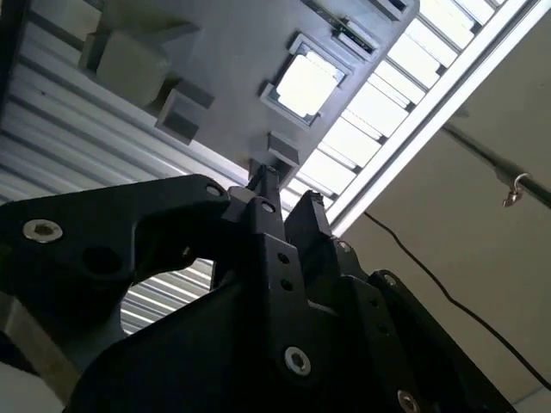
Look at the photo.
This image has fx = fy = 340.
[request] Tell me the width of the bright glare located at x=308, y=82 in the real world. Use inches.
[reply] 1.7 in.
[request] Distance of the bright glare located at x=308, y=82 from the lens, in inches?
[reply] 11.5 in.
